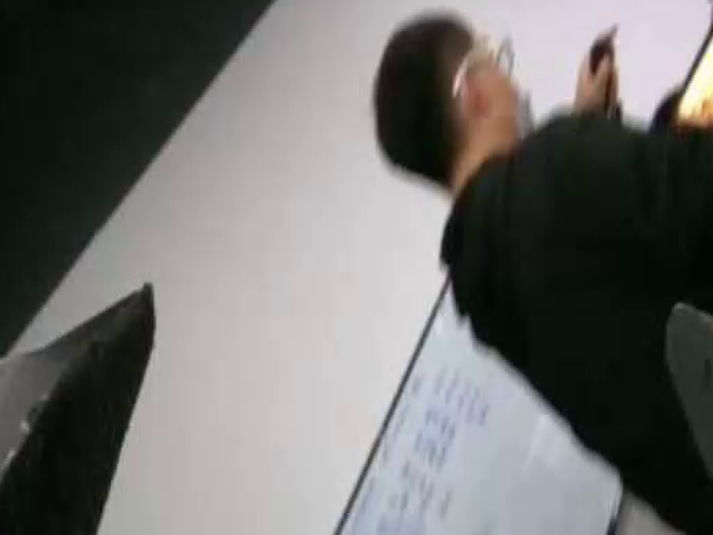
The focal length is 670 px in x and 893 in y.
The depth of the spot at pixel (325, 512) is 2.50 m.
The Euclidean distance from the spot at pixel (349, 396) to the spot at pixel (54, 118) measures 1.78 m.
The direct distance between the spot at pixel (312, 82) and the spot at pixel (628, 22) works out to 1.68 m.
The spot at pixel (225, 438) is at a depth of 2.62 m.
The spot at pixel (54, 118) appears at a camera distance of 3.23 m.
